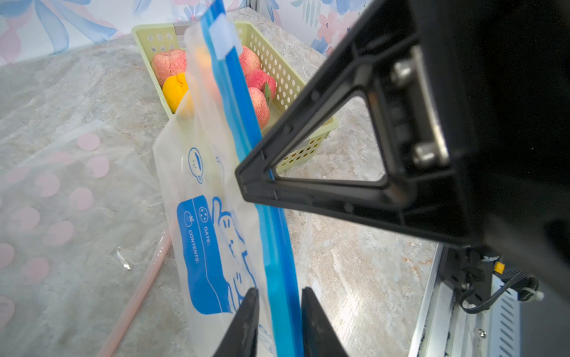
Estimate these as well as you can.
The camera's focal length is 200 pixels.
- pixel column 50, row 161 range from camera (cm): 25.8
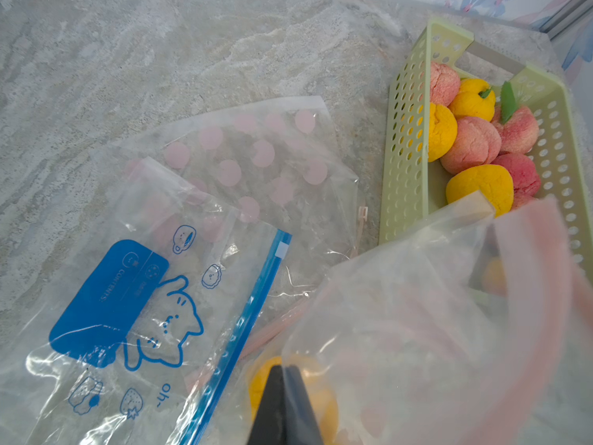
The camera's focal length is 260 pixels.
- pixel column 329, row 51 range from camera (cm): 36.2
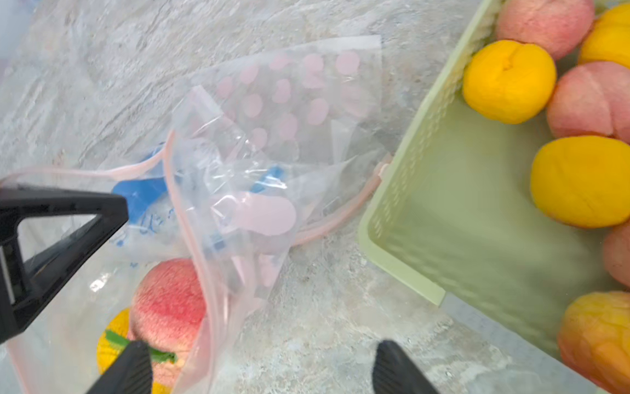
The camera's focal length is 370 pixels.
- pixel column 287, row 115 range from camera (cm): 39.0
